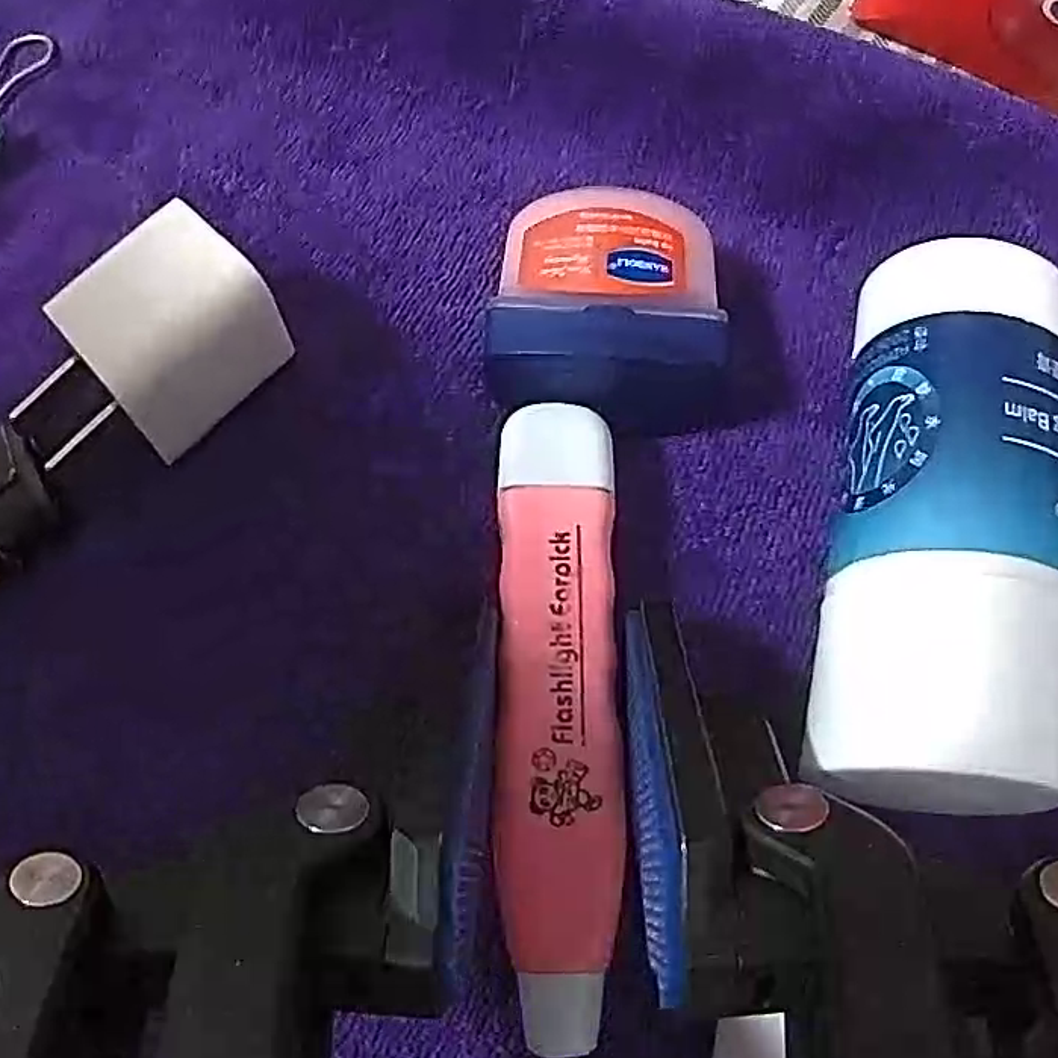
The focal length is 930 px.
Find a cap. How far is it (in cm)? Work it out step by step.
Pixel: (553, 444)
Opposite edges: (500, 444), (612, 449)
Apparent size = sqrt((612 - 500)^2 + (449 - 444)^2) = 112 px
Actual size ≈ 1.6 cm
Distance from the camera = focal length * actual size / apparent size = 930 * 1.6 / 112 = 13.3 cm
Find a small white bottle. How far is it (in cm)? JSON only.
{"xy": [948, 683], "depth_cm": 9.3}
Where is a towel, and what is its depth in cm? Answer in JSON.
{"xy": [359, 88], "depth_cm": 17.6}
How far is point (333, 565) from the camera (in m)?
0.134
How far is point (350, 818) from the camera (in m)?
0.076
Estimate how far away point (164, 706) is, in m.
0.122
